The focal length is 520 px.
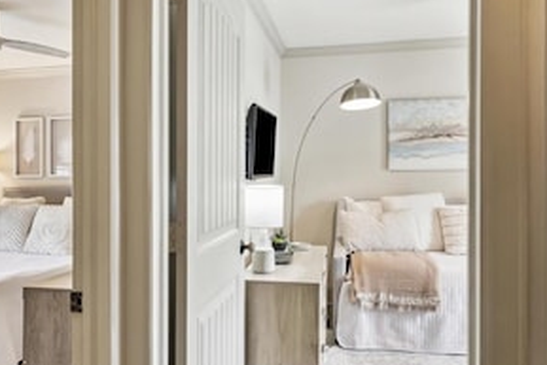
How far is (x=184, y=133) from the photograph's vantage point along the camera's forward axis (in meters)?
1.58

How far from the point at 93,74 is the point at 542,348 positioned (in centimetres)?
127

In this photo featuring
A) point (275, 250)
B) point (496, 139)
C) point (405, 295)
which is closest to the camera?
point (496, 139)

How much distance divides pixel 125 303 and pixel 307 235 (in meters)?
3.62

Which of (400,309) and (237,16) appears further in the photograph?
(400,309)

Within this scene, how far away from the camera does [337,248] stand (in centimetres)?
440

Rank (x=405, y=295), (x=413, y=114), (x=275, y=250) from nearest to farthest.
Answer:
(x=275, y=250) → (x=405, y=295) → (x=413, y=114)

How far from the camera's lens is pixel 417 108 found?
189 inches

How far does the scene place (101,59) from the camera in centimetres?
132

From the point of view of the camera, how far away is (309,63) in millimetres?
4875

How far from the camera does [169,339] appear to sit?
164cm

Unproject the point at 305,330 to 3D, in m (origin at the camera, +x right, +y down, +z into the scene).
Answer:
(0.14, 0.70, 2.53)

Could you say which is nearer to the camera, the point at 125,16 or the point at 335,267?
the point at 125,16

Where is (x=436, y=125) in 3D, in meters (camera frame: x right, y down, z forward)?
(1.45, -0.53, 4.81)

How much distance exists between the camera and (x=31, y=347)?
2.00 metres

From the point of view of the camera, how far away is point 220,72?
1964mm

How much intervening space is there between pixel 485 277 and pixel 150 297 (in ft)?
2.80

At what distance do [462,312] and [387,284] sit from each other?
0.55 meters

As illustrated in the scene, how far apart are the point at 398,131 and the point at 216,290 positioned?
330 cm

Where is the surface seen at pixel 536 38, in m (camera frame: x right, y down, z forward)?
(0.59, -0.33, 1.22)

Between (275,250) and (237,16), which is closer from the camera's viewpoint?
(237,16)

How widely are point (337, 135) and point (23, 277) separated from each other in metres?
2.95

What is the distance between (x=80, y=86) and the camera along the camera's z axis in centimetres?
132
